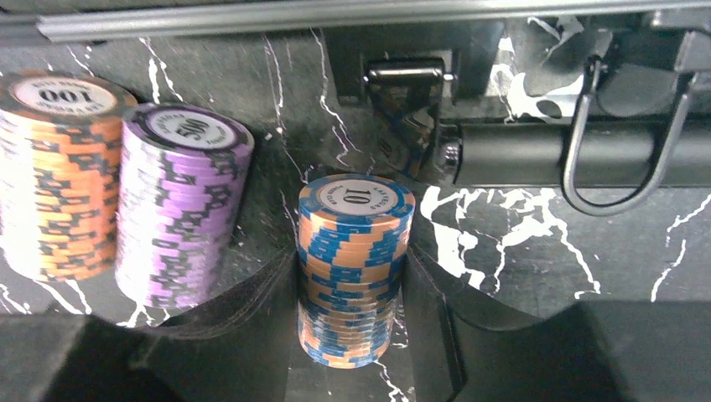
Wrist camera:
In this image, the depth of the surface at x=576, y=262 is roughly 6.0 in.
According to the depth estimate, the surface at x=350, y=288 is 4.7 in from the camera.
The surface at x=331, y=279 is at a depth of 4.7 in.
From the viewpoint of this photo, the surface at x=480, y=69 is 3.1 in away.
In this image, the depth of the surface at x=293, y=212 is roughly 6.1 in.
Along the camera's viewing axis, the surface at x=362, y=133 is 5.4 in out.
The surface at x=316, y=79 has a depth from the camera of 5.1 in.
